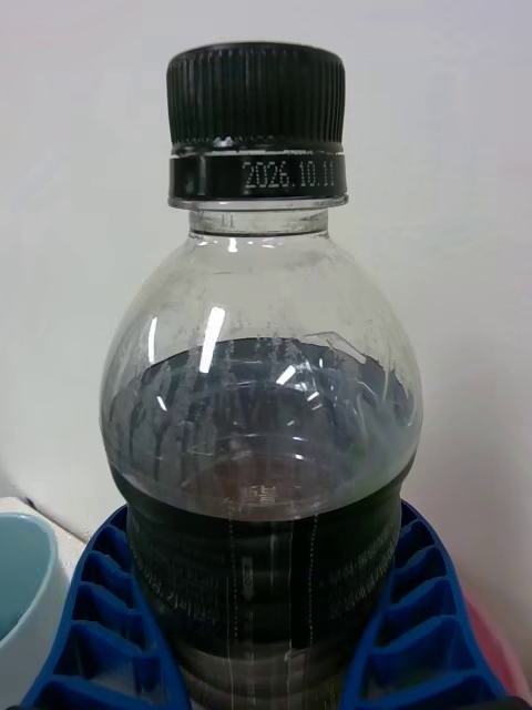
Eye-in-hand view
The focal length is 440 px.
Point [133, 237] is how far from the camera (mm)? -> approx. 281 mm
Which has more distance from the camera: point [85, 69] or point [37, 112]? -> point [37, 112]
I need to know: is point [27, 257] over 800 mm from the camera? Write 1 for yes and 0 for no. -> 0
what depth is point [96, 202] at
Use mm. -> approx. 287 mm
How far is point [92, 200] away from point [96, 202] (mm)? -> approx. 5 mm
